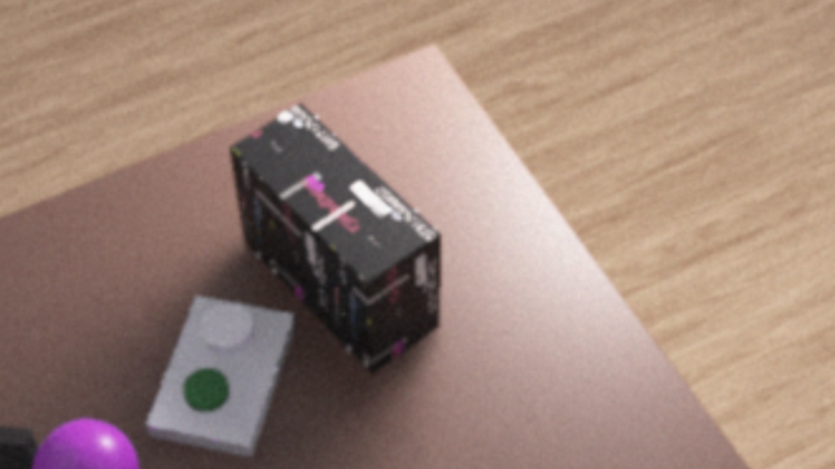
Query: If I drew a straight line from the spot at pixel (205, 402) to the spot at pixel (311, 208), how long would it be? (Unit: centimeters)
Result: 14.9 cm
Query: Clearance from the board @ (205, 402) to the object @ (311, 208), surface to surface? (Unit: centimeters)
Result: 1.5 cm
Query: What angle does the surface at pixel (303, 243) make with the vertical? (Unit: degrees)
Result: 1°
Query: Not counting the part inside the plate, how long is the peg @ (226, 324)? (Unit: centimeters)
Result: 1.1 cm
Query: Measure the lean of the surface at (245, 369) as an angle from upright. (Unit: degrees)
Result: 90°
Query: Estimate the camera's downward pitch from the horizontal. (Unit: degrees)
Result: 53°
